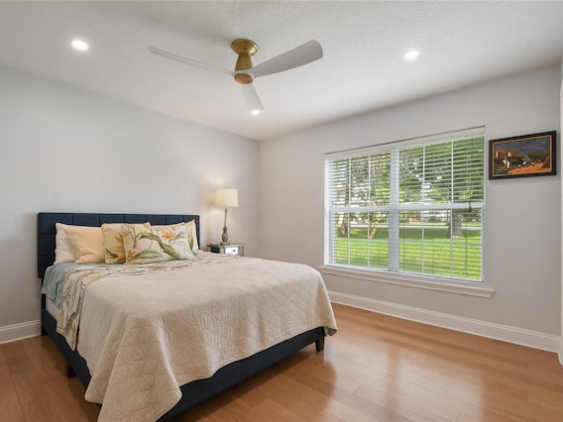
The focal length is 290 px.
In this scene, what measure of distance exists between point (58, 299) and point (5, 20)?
203 centimetres

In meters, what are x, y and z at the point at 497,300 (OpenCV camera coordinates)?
(2.02, 0.84, 2.69)

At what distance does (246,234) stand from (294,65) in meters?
3.17

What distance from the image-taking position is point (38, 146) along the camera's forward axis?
2857mm

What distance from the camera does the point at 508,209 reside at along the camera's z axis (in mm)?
2643

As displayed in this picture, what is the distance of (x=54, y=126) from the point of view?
296cm

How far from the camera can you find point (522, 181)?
257 centimetres

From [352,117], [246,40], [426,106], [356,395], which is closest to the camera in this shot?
[356,395]

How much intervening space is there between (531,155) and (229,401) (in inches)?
122

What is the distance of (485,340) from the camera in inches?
104

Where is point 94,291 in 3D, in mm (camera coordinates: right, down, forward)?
(-1146, 496, 1825)

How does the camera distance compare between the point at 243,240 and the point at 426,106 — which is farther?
the point at 243,240

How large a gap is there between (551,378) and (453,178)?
181 centimetres

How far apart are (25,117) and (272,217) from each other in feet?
10.3

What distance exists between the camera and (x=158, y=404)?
1396mm

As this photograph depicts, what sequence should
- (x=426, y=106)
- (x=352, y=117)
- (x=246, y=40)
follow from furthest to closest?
1. (x=352, y=117)
2. (x=426, y=106)
3. (x=246, y=40)

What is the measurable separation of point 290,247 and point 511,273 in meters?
2.70

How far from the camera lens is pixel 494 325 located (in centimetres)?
269

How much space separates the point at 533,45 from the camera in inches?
85.5

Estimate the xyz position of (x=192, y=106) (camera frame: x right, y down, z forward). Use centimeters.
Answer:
(-105, -125, 350)

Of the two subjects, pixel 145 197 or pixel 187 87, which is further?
pixel 145 197

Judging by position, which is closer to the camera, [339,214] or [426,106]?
[426,106]

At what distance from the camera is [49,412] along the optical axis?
1.70 meters
